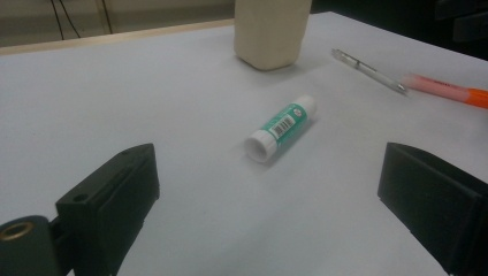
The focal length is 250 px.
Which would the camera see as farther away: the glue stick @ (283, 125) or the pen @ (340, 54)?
pen

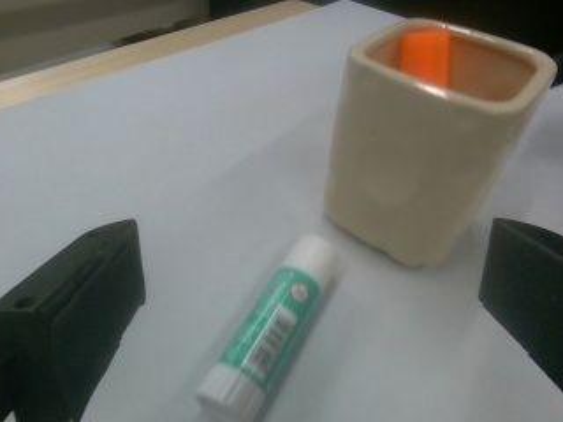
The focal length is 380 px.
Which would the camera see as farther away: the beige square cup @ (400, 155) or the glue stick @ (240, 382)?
beige square cup

